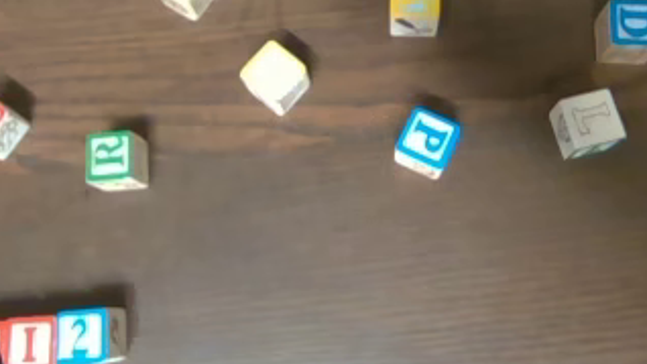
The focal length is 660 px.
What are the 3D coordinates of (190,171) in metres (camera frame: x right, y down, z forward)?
(-0.085, -0.007, 0.422)

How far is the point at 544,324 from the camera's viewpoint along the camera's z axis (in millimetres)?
387

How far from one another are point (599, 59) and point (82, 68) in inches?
13.34

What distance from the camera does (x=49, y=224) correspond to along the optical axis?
1.390ft

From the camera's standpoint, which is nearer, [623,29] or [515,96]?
[623,29]

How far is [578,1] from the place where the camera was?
1.387 feet

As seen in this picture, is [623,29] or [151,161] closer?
[623,29]

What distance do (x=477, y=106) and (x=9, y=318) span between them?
320 mm

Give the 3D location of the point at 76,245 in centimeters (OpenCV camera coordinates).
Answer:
(-15.6, 3.9, 41.9)

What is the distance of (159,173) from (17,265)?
0.347ft

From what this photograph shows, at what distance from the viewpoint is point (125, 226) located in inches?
16.50

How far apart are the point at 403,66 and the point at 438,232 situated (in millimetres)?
109

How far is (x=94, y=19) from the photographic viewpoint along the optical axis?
449 millimetres

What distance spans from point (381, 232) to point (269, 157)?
0.278 ft

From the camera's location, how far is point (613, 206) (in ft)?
1.30

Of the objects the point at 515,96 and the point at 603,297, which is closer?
the point at 603,297

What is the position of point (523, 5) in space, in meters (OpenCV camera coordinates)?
(0.132, -0.116, 0.425)

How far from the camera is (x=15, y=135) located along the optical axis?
428 mm

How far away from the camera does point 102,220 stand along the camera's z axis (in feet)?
1.38

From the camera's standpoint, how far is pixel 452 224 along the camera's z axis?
0.40 m

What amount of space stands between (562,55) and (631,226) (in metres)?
0.11
